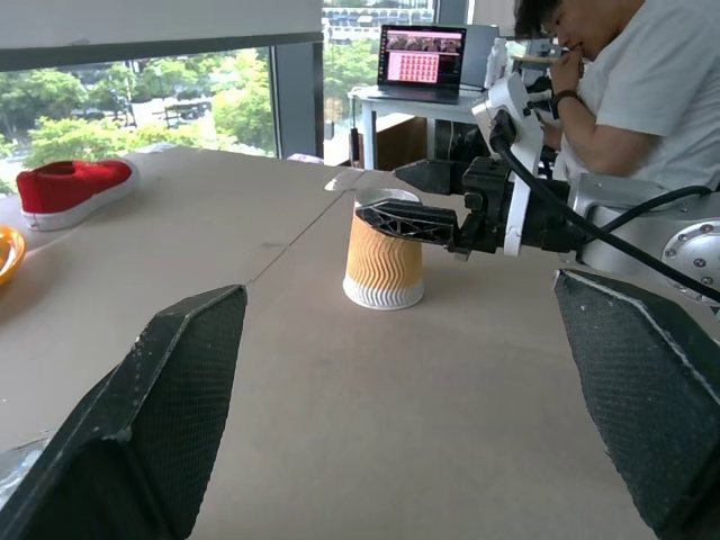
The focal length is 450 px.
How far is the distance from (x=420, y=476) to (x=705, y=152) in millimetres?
913

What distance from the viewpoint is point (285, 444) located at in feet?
0.847

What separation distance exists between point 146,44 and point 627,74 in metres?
0.918

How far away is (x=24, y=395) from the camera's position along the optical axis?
284mm

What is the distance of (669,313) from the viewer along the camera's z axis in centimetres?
7.0

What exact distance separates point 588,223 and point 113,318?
0.354m

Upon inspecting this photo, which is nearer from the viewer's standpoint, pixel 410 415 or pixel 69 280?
pixel 410 415

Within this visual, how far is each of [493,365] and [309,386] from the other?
132 mm

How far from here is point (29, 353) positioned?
31.8 centimetres

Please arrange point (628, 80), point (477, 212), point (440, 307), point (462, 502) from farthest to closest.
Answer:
point (628, 80), point (440, 307), point (477, 212), point (462, 502)

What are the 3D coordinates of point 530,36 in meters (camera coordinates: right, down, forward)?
(0.369, -0.510, 0.939)

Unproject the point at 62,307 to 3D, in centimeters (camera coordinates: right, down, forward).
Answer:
(-25.0, 3.0, 36.6)

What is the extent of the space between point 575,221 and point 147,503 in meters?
0.243

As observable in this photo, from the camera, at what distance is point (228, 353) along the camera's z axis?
0.088 meters

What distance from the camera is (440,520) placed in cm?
22.2

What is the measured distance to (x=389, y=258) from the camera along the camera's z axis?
354mm

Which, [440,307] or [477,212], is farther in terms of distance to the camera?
[440,307]

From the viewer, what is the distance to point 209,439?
0.078 meters

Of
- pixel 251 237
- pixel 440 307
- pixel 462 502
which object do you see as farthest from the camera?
pixel 251 237

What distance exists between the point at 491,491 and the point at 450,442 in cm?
3.5

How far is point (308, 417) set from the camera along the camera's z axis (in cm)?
27.6

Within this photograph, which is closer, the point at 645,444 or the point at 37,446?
the point at 645,444

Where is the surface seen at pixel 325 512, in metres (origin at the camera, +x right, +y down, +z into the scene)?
(-0.017, 0.123, 0.223)
